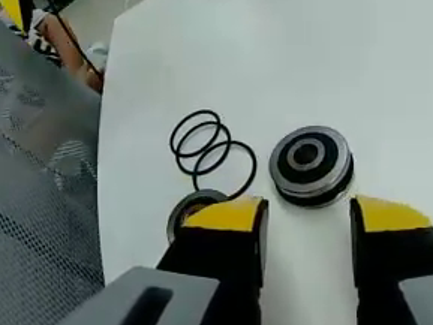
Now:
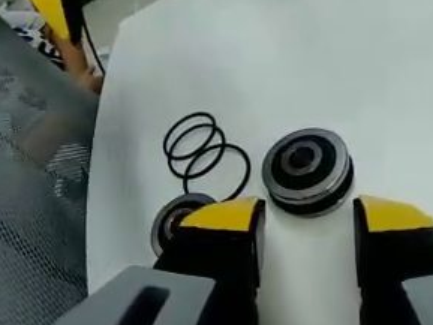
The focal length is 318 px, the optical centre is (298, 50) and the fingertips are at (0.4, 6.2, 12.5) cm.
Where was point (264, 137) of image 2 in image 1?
[269, 134]
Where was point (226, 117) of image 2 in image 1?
[230, 114]
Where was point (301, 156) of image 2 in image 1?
[306, 152]
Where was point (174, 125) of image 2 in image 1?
[179, 122]
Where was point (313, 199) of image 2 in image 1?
[317, 192]
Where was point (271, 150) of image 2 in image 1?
[277, 147]
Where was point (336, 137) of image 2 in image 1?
[337, 134]
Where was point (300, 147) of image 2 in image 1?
[304, 144]
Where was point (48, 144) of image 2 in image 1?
[50, 141]
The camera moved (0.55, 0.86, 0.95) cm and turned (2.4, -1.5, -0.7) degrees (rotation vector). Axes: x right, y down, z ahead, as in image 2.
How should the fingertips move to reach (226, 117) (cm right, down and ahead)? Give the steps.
Same point in image 1: (230, 114)
Lens distortion: small
Corrected for the turn = (230, 114) rotated by (-2.4, 1.5, 0.7) degrees = (237, 127)
Parallax in x = 237 - 226 = 11 px
Pixels from centre = 237 - 298 = -61 px
Depth = (focal length * move right - pixels from centre * move ahead) / parallax = (318 * 0.55 - (-61) * 0.95) / 11 = (174.9 - (-57.95)) / 11 = 232.85 / 11 = 21.2 cm
Right of the camera: about -4.9 cm
Down from the camera: about 4.7 cm
From the fingertips = (right, down, depth) - fingertips = (-4.9, 4.7, 21.2) - (0.4, 6.2, 12.5) = (-5.3, -1.5, 8.7) cm
Between the fingers? no
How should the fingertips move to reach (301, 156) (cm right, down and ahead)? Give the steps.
Same point in image 1: (306, 152)
Lens distortion: small
Corrected for the turn = (306, 152) rotated by (-2.4, 1.5, 0.7) degrees = (313, 167)
Parallax in x = 313 - 301 = 12 px
Pixels from centre = 313 - 298 = 15 px
Depth = (focal length * move right - pixels from centre * move ahead) / parallax = (318 * 0.55 - 15 * 0.95) / 12 = (174.9 - 14.25) / 12 = 160.65 / 12 = 13.4 cm
Right of the camera: about 0.1 cm
Down from the camera: about 4.7 cm
From the fingertips = (right, down, depth) - fingertips = (0.1, 4.7, 13.4) - (0.4, 6.2, 12.5) = (-0.3, -1.5, 0.9) cm
Between the fingers? maybe
